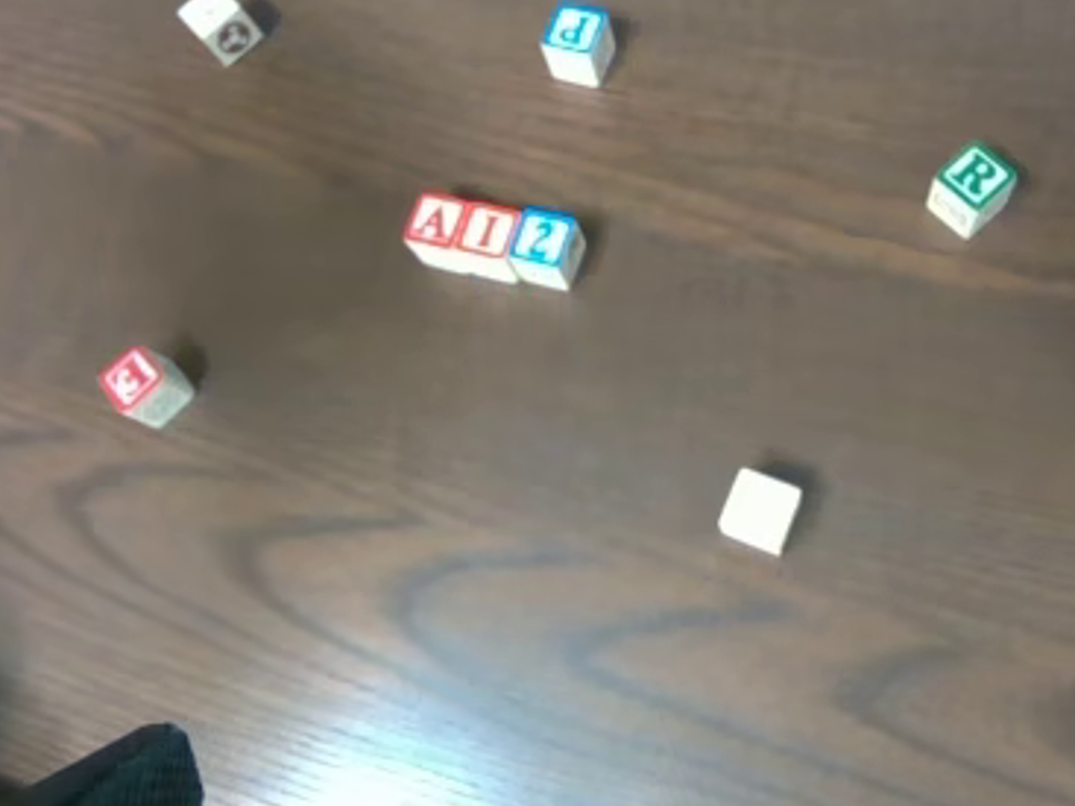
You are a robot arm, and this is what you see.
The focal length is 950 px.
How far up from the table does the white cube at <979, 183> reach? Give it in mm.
30mm

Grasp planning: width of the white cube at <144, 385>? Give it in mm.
38mm

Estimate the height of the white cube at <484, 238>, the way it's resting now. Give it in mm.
31mm

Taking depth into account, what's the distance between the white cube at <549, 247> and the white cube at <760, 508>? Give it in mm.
176mm

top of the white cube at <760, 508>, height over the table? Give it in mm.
30mm

